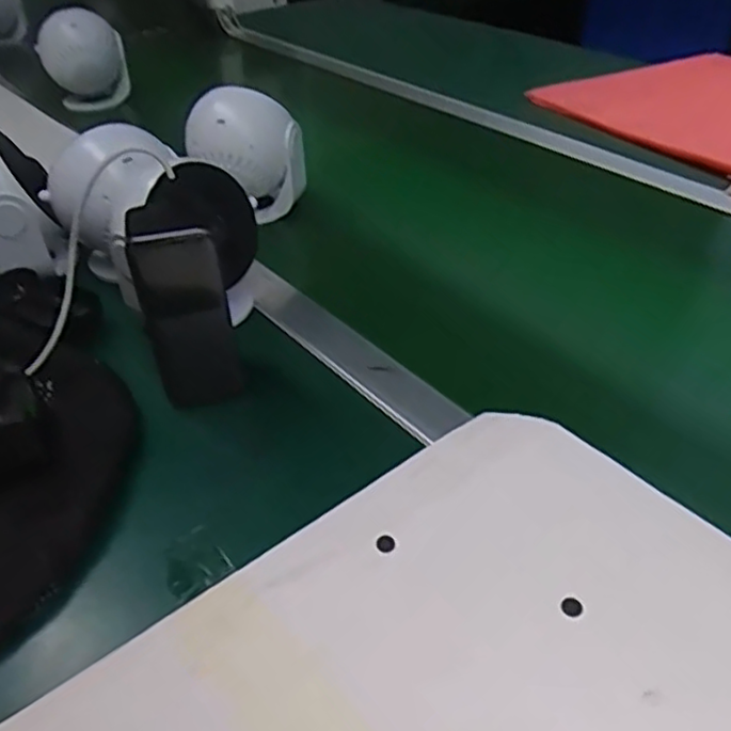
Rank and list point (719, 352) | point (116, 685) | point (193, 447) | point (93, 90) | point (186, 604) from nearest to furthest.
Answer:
point (116, 685) < point (186, 604) < point (193, 447) < point (93, 90) < point (719, 352)

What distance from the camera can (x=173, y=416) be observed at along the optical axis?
492 millimetres

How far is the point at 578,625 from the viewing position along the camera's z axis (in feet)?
1.188

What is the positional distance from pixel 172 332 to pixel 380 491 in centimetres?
16.9

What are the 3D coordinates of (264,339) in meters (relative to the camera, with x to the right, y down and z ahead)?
(-0.077, -0.019, 0.551)

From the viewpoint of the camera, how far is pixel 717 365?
52.06 inches

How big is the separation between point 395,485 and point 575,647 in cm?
13.6

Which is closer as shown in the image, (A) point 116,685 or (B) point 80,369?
(A) point 116,685

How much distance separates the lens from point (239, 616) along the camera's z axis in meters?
0.375

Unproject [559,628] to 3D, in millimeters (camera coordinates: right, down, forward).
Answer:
(97, 131, 362)

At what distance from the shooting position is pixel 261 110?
2.180ft

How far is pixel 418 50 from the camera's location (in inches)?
65.23

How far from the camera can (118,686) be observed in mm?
346

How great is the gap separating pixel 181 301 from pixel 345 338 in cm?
14.3

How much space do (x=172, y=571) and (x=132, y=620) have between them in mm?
33

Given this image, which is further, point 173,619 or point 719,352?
point 719,352

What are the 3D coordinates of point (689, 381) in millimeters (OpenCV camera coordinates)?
(609, 30, 1363)

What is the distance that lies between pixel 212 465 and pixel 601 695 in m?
0.254

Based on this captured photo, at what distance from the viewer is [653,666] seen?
34.2 cm

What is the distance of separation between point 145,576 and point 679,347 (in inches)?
47.81

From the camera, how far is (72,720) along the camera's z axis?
0.335m

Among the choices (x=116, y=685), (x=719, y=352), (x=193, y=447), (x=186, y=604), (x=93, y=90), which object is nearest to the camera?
(x=116, y=685)

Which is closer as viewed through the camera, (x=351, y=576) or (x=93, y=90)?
(x=351, y=576)
